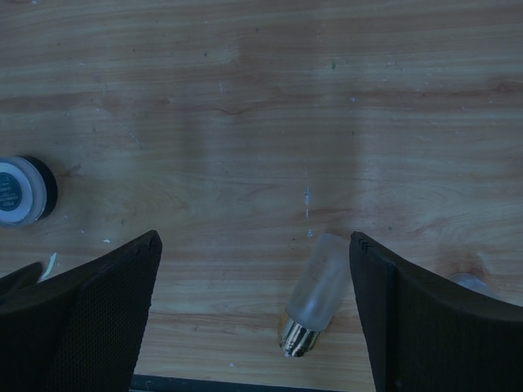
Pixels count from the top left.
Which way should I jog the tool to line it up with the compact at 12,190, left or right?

left

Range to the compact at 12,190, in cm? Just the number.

30.6

